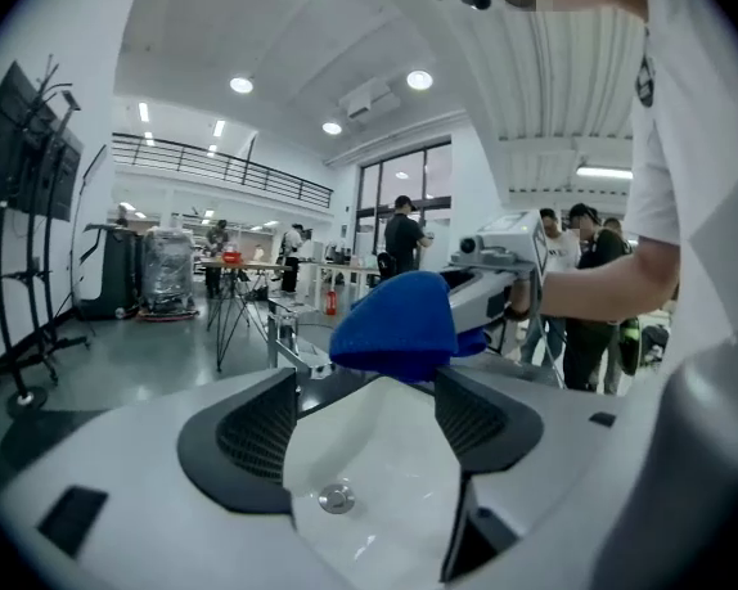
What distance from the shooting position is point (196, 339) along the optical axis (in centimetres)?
144.5

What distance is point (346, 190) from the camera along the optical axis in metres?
6.707

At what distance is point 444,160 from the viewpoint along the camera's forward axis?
4626mm

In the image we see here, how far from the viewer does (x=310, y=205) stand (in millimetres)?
6355

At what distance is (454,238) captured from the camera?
14.451 feet

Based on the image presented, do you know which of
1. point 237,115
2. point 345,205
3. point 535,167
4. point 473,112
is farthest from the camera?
point 345,205

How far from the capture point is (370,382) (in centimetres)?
40.6

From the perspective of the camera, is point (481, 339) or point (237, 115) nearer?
point (481, 339)

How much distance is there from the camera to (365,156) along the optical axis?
5721mm

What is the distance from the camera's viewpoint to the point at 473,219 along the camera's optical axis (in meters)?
4.050

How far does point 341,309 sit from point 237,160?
17.772 ft

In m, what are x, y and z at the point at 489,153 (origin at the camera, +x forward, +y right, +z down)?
(1.915, 1.592, -1.824)

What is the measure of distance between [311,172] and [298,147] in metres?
1.076

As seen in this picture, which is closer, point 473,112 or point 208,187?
point 473,112

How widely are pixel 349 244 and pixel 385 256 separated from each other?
526.4 centimetres

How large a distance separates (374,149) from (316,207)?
2911 mm

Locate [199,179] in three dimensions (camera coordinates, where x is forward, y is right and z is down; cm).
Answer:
(352.6, -440.3, -289.4)

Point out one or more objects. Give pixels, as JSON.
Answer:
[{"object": "drain", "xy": [337, 498]}, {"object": "cloth", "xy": [400, 327]}]
